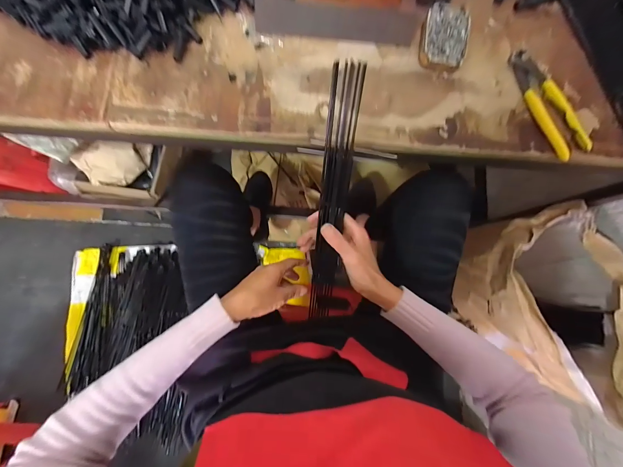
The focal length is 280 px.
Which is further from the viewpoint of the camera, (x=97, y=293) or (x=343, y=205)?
(x=97, y=293)

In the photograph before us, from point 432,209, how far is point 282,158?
75.6cm

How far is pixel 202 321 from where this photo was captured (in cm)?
35.4

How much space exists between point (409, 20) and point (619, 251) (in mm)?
584

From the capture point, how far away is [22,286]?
97.9cm

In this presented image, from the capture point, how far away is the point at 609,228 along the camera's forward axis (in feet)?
1.926

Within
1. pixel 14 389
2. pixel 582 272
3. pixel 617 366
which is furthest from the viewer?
pixel 14 389

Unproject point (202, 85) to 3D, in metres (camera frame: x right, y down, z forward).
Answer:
(-0.145, -0.197, 0.379)

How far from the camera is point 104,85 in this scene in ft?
1.210

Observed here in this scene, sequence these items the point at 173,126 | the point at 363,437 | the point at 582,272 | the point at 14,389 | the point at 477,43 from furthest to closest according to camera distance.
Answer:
the point at 14,389 > the point at 582,272 > the point at 477,43 > the point at 173,126 > the point at 363,437

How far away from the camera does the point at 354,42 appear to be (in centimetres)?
39.8

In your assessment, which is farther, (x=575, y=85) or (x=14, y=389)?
(x=14, y=389)

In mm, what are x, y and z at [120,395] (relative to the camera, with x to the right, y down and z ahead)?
(-205, 175, 306)

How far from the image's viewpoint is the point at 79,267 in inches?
39.50

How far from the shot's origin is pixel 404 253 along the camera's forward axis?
1.523 feet

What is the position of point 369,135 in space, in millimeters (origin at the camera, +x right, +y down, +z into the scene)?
(77, -131, 379)

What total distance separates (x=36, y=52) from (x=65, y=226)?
0.864m

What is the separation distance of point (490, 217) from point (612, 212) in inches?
14.32

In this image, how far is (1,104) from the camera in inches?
14.19

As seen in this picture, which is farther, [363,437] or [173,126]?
[173,126]

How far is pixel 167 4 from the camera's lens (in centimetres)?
36.4

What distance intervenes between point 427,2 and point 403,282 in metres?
0.416

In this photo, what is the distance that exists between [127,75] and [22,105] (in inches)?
5.25
